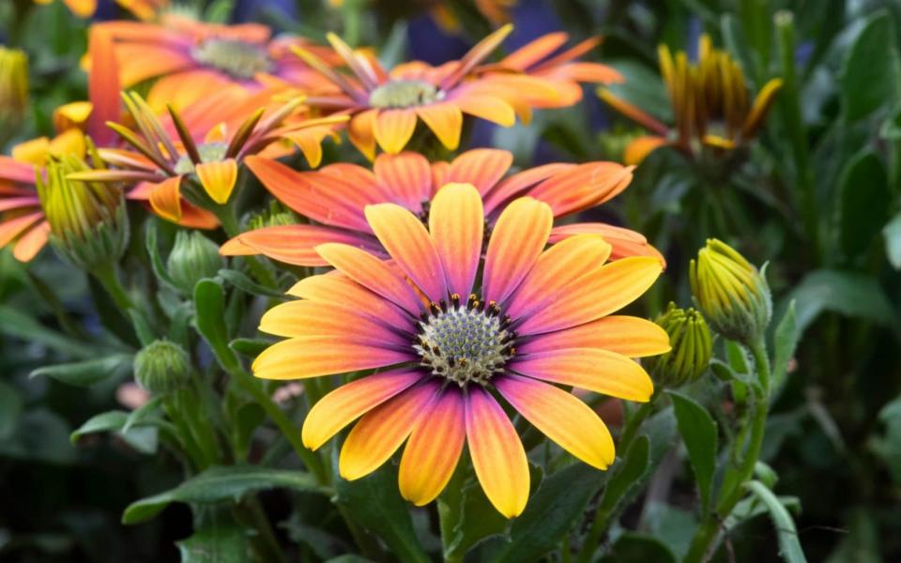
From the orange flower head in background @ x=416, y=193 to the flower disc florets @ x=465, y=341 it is 3.6 cm.
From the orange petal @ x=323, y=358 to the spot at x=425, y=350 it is 2.1 cm.
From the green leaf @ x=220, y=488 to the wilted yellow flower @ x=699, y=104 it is 12.9 cm.
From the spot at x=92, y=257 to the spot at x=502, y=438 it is 9.0 cm.
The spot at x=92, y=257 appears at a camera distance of 28.1 cm.
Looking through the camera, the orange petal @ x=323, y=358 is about 23.1 cm away.
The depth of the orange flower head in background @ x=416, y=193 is 27.5 cm.
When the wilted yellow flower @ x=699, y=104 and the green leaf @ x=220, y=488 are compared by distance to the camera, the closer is the green leaf.
